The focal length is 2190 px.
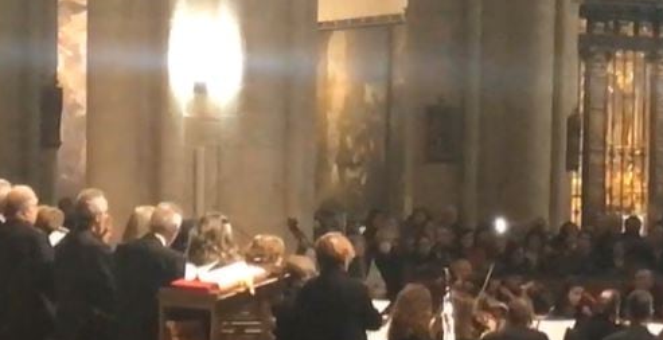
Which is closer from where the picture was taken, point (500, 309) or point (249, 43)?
point (500, 309)

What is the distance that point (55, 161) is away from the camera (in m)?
23.2

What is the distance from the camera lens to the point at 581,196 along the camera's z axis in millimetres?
32397

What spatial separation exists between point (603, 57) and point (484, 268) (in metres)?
11.5

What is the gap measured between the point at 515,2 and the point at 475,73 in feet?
3.39

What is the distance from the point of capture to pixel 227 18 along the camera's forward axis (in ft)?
67.0

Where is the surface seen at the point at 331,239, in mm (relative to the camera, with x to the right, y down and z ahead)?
(0, 392, 12276)

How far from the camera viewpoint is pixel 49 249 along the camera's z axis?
1271 centimetres

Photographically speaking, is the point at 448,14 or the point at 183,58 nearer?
the point at 183,58

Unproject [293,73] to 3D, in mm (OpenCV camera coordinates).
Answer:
(-359, -923, 20926)

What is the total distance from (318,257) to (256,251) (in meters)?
0.64

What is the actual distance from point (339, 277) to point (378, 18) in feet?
60.3

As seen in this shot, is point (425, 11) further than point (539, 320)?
Yes

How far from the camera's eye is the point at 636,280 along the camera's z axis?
17674 millimetres

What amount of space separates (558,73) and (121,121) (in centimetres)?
918

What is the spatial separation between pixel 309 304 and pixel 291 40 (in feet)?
28.5

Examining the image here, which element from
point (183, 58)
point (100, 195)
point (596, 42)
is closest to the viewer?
point (100, 195)

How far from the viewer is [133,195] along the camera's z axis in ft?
67.3

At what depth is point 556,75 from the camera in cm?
2816

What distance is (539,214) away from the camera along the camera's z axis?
1092 inches

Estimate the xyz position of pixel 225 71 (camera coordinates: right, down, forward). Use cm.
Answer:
(-99, -91, 2040)

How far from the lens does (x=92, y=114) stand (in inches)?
819

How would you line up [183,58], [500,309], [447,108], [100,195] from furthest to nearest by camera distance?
[447,108] > [183,58] > [500,309] > [100,195]
